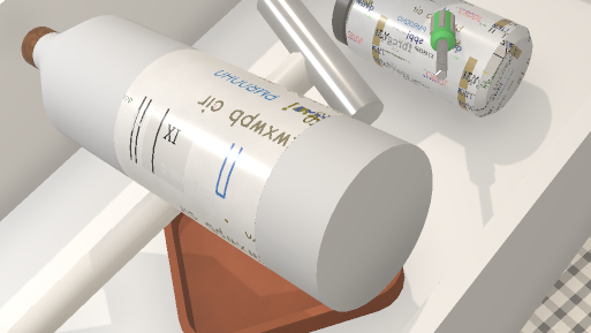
1. How far is the jar seen at (401, 39) from me, looking through this camera (m)? Roughly is fine.
0.60
2. what is distance of point (557, 279) to the camera
Answer in m. Roughly is fine.
0.54
3. Can you tell how far point (347, 272) is from the camera (m)? Roughly is fine.
0.37
4. How much depth separates point (379, 199) from point (29, 221) (m)? Roughly is fine.
0.29
5. Which one is closer up, point (378, 176) or point (328, 318)?
point (378, 176)
6. Depth estimate for point (304, 254), please. Answer in m. Roughly is fine.
0.35
